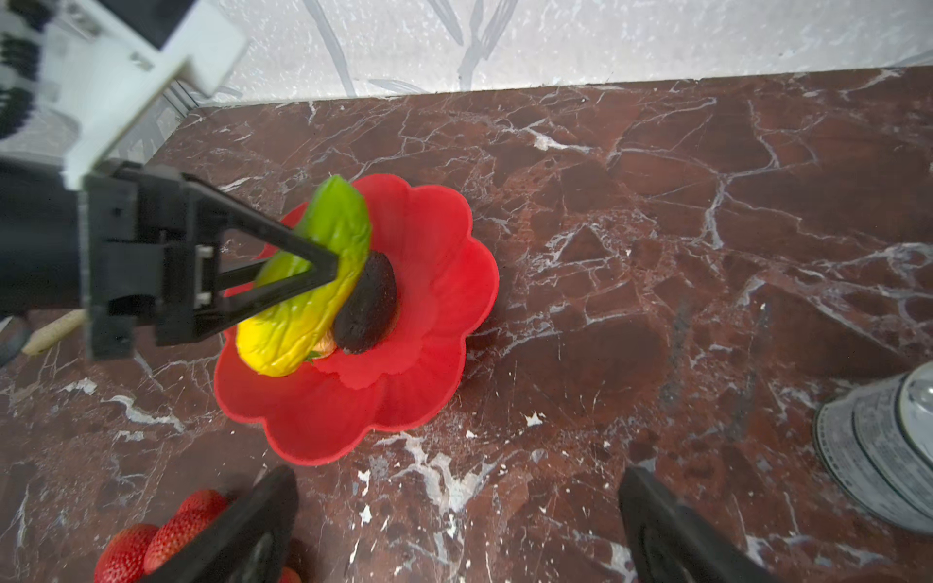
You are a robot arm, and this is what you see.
measured fingertip distance to the red bowl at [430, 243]:
257 mm
distance, fingertips to the avocado:
206 mm
measured fingertip distance to the green-and-yellow fruit:
154 mm
